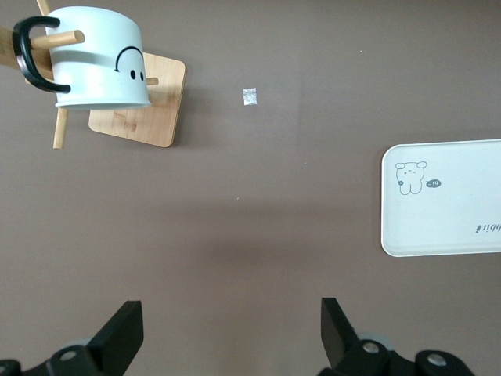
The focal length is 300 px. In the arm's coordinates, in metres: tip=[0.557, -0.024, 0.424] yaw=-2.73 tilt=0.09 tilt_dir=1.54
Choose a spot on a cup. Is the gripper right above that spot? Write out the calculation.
Cup: pixel (99, 74)
Going straight down, the gripper lands at: (256, 185)
Error right in the image ≈ -0.138 m
Error up in the image ≈ 0.153 m
Image right, in the arm's axes = (cos(yaw), sin(yaw)) = (cos(-2.73), sin(-2.73)) = (-0.916, -0.400)
Image up, in the arm's axes = (-sin(yaw), cos(yaw)) = (0.400, -0.916)
Move = error right × image right + error up × image up = -0.138 × (-0.916, -0.400) + 0.153 × (0.400, -0.916) = (0.188, -0.085) m
Goal = tip + move = (0.557, -0.024) + (0.188, -0.085) = (0.745, -0.109) m
Length of the move = √(0.188² + (-0.085)²) = 0.206 m
Lined up (within 0.02 m)? 0.206 ≥ 0.02, so no
